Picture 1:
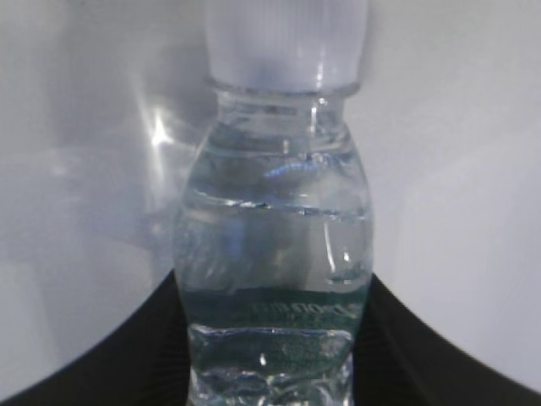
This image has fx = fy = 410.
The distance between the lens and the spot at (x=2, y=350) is 5.5 inches.
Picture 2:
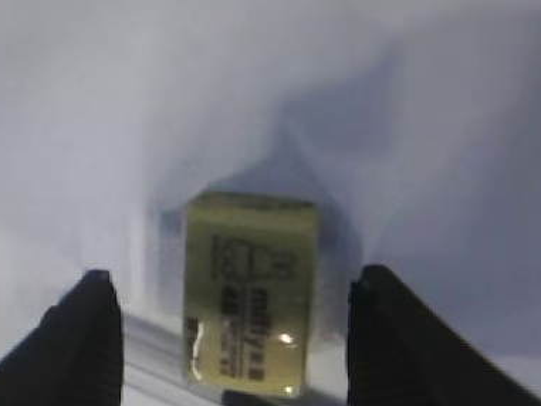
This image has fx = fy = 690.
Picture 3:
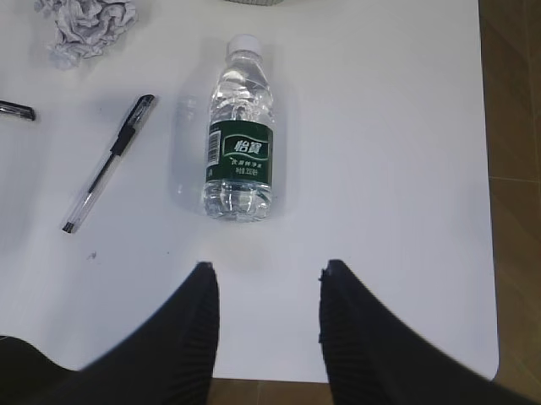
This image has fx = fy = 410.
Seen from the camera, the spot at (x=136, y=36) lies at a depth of 17.0 inches.
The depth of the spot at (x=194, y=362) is 3.4 inches.
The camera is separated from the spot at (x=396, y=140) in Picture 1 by 5.6 inches.
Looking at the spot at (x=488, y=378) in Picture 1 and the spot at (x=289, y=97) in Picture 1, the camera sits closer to the spot at (x=488, y=378) in Picture 1.
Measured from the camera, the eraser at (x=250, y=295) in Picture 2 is 4.7 inches away.
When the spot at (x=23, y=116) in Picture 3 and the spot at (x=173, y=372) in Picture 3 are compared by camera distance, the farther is the spot at (x=23, y=116) in Picture 3.
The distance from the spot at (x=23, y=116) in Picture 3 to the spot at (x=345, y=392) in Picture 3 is 15.9 inches.
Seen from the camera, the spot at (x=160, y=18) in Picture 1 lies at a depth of 4.2 inches.
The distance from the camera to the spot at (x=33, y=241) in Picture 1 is 4.9 inches.
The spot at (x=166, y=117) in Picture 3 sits 16.4 inches from the camera.
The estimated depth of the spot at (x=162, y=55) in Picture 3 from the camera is 16.9 inches.
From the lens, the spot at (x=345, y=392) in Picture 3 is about 3.6 inches away.
